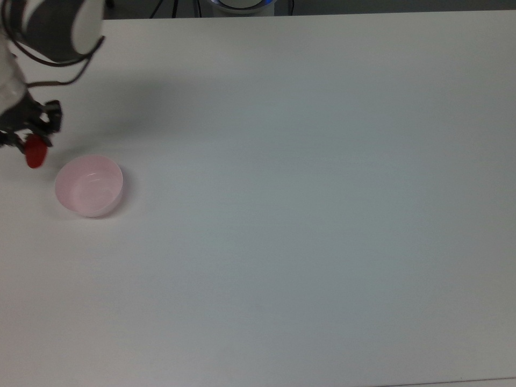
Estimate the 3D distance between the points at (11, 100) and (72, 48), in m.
0.14
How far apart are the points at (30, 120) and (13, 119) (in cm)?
5.5
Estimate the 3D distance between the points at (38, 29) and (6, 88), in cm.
11.2
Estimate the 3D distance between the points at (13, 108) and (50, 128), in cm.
12.3
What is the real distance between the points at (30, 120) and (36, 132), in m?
0.03
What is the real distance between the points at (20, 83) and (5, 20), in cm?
10.0
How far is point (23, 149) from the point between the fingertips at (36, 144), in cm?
2.3
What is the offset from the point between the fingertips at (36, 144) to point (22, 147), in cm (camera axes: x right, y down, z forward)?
-1.2, 0.6, -2.4
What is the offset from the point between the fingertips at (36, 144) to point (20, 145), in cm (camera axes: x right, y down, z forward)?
-1.1, 0.4, -3.2
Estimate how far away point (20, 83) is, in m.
0.67
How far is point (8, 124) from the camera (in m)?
0.71
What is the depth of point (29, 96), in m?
0.72
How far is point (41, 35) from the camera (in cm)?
58.6
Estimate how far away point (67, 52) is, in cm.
60.7
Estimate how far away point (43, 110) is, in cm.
76.6
